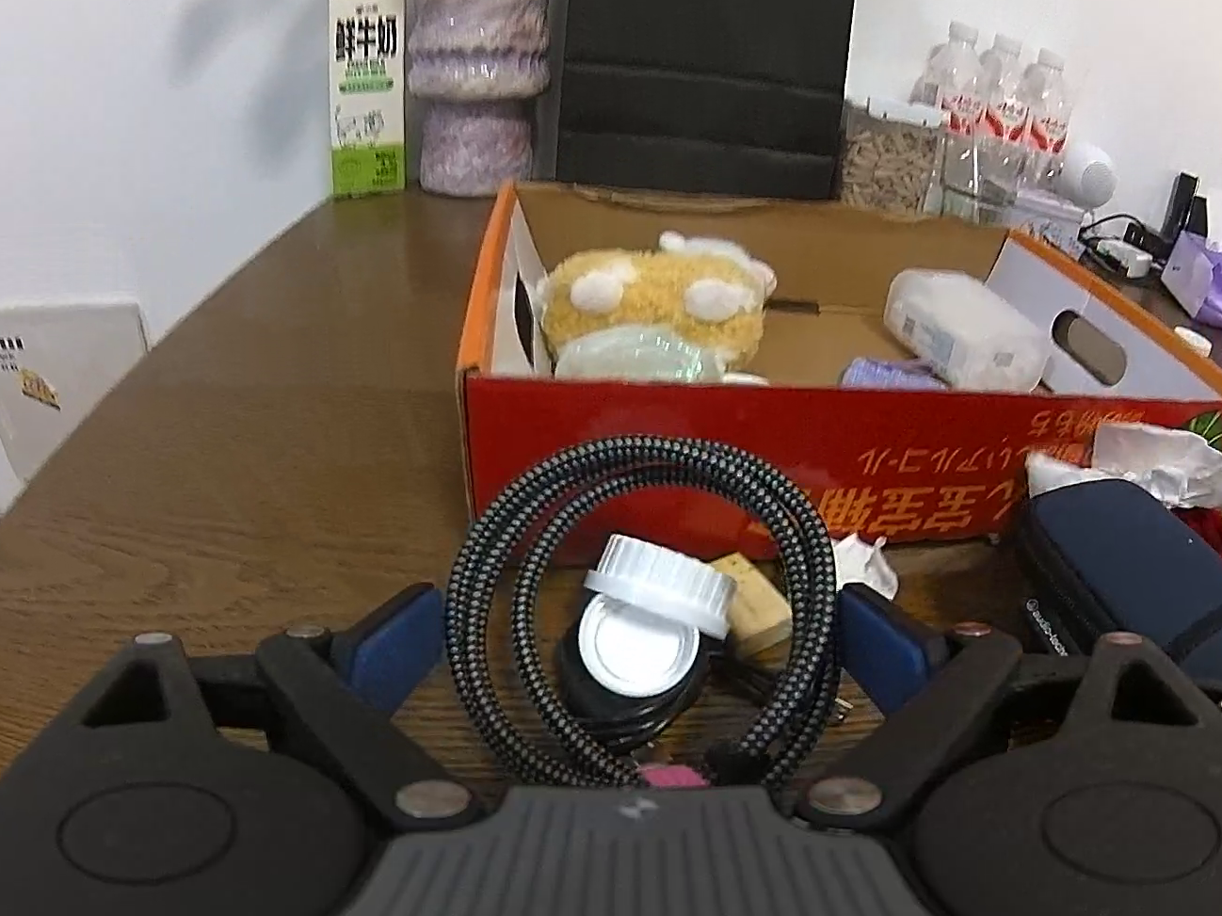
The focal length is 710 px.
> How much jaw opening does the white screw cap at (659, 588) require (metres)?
0.017
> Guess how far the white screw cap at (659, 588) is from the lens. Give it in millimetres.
173
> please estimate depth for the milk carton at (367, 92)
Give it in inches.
22.4
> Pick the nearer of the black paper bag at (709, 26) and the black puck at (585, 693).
black puck
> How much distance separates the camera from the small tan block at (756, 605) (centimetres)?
20.2
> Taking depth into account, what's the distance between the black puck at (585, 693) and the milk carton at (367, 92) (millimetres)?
601
